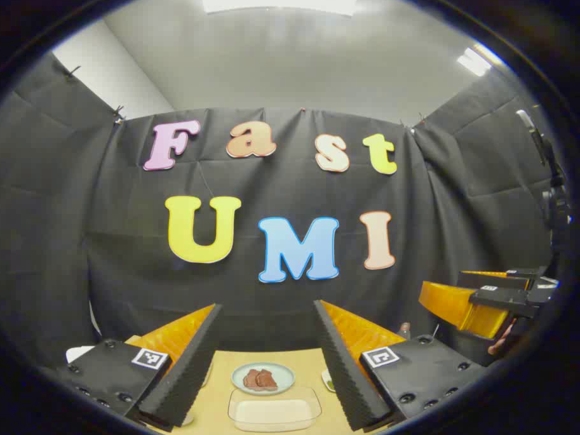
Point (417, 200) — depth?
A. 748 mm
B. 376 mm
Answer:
A
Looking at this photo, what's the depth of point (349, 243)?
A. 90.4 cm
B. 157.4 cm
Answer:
A
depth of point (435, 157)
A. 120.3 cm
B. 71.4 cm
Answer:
B
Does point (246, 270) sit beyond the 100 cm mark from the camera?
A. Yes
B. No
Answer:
B
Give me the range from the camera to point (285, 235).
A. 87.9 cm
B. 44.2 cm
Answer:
A
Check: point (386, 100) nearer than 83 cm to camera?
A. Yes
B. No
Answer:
B
